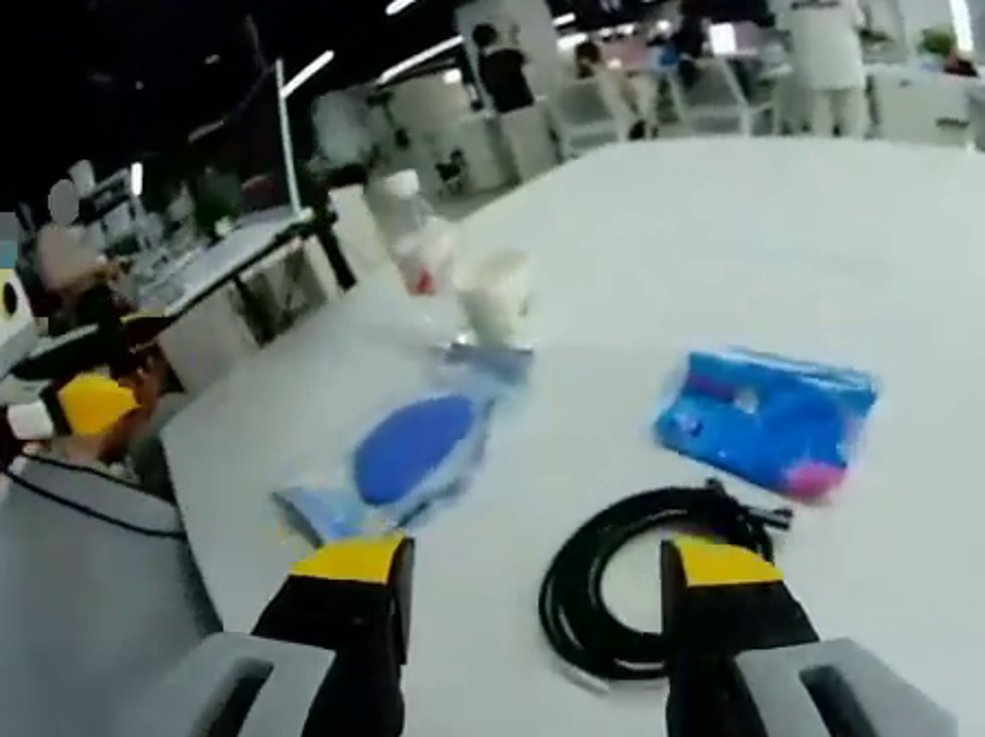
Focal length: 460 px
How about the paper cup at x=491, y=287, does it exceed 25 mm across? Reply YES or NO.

YES

